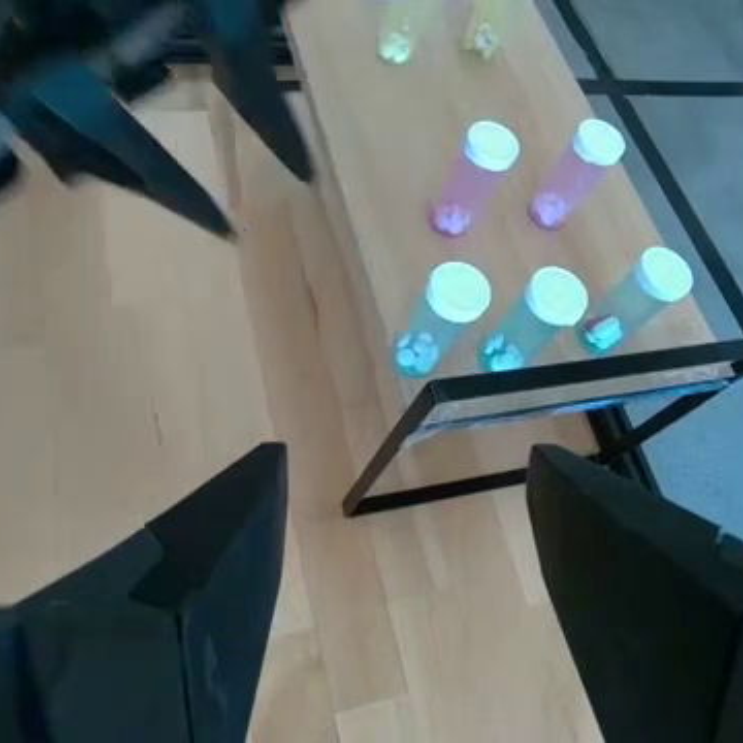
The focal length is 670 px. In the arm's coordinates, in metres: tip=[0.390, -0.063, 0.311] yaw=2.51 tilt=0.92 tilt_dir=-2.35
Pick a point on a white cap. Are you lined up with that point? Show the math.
White cap: pixel (459, 296)
Going straight down, the gripper lands at: (246, 686)
Offset right in the picture ≈ 0.060 m
Offset up in the picture ≈ 0.128 m
Picture right, in the arm's axes = (cos(yaw), sin(yaw)) = (cos(2.51), sin(2.51)) = (-0.807, 0.590)
Picture up, in the arm's axes = (-sin(yaw), cos(yaw)) = (-0.590, -0.807)
Move = offset right × picture right + offset up × picture up = 0.060 × (-0.807, 0.590) + 0.128 × (-0.590, -0.807) = (-0.124, -0.068) m
Goal = tip + move = (0.390, -0.063) + (-0.124, -0.068) = (0.266, -0.131) m
Distance to move = √((-0.124)² + (-0.068)²) = 0.141 m
Lined up (within 0.02 m)? 0.141 ≥ 0.02, so no
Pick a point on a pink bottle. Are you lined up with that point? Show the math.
Pink bottle: pixel (492, 147)
Going straight down, the gripper lands at: (246, 686)
Offset right in the picture ≈ 0.083 m
Offset up in the picture ≈ 0.220 m
Picture right, in the arm's axes = (cos(yaw), sin(yaw)) = (cos(2.51), sin(2.51)) = (-0.807, 0.590)
Picture up, in the arm's axes = (-sin(yaw), cos(yaw)) = (-0.590, -0.807)
Move = offset right × picture right + offset up × picture up = 0.083 × (-0.807, 0.590) + 0.220 × (-0.590, -0.807) = (-0.197, -0.129) m
Goal = tip + move = (0.390, -0.063) + (-0.197, -0.129) = (0.193, -0.192) m
Distance to move = √((-0.197)² + (-0.129)²) = 0.235 m
Lined up (within 0.02 m)? 0.235 ≥ 0.02, so no
